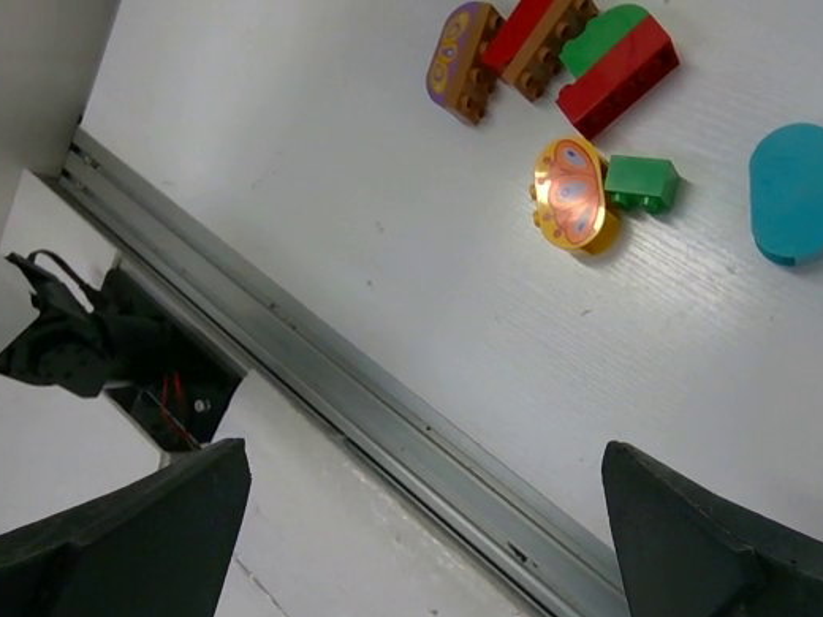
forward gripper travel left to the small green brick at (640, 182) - 21 cm
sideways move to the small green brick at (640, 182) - right by 11 cm
